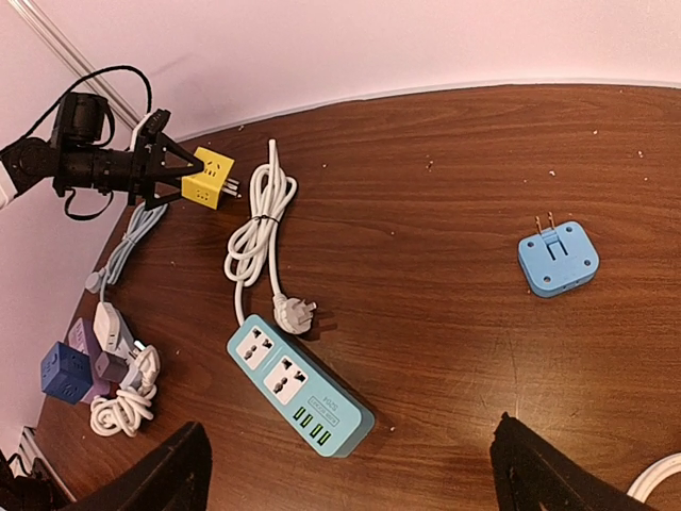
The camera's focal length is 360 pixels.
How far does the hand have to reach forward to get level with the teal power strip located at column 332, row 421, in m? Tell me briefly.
Close to 0.126 meters.
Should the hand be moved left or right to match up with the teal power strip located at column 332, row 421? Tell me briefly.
Left, no doubt.
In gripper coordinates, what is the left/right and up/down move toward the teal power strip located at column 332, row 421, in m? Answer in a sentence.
Go 0.012 meters left and 0.140 meters down.
